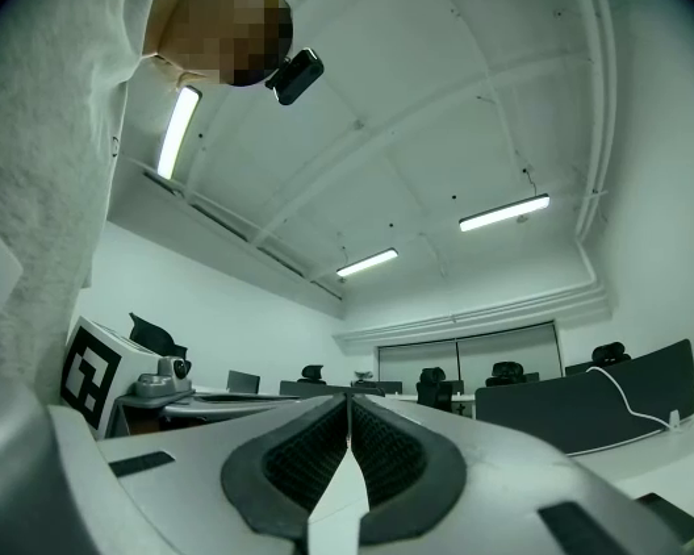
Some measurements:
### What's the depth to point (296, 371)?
approximately 3.663 m

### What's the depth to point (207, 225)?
approximately 3.271 m

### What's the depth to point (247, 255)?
approximately 3.768 m

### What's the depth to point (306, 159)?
approximately 2.518 m

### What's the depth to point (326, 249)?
approximately 4.119 m

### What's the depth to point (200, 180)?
approximately 2.761 m

